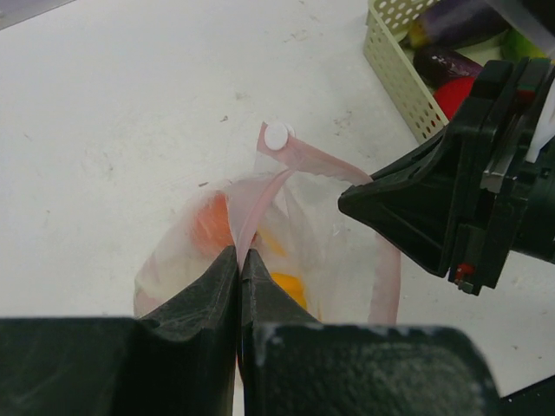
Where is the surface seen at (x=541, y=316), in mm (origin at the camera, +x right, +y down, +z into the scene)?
(284, 117, 416)

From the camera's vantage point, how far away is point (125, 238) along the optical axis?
0.448 m

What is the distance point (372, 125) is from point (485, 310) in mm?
249

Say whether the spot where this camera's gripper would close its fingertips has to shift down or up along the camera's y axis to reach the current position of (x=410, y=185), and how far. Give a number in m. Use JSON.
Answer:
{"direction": "up", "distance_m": 0.030}

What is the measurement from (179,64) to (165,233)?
23.6cm

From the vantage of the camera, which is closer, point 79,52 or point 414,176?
point 414,176

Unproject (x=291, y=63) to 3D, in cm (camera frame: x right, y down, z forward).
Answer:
(1.8, -19.3, 50.5)

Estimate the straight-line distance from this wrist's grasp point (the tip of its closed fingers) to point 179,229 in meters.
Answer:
0.317

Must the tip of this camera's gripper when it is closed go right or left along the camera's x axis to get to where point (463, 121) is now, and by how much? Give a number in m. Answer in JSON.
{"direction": "right", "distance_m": 0.086}

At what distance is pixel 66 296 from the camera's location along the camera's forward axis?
43.1cm

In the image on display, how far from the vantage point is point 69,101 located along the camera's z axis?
49.9cm

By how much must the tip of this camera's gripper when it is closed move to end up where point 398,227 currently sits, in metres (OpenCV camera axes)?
(0.084, -0.007, 0.075)

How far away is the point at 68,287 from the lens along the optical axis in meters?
0.434

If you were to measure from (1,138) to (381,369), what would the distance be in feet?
1.991

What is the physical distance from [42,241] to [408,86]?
475 mm

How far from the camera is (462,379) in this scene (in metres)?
0.030

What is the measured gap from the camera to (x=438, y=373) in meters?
0.031

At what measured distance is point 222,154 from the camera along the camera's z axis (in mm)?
474

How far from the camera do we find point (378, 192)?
0.713ft

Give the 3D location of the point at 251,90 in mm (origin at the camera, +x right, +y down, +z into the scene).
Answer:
(-34, -155, 496)

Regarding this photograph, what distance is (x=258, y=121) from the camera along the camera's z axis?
0.484 meters

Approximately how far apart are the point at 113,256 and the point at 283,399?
462 mm

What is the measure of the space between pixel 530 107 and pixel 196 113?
40.4 centimetres

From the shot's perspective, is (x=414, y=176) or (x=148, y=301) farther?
(x=148, y=301)

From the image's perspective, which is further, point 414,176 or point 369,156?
point 369,156

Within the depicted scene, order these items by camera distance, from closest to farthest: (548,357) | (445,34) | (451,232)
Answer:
(451,232) → (548,357) → (445,34)

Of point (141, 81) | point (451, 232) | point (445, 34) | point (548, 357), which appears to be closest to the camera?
point (451, 232)
